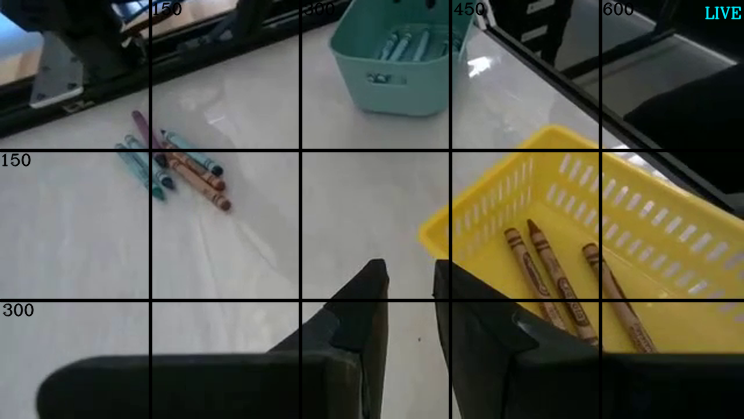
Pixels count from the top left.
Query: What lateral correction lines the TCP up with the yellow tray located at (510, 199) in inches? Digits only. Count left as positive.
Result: -2.9
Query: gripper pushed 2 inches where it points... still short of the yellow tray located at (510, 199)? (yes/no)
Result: yes
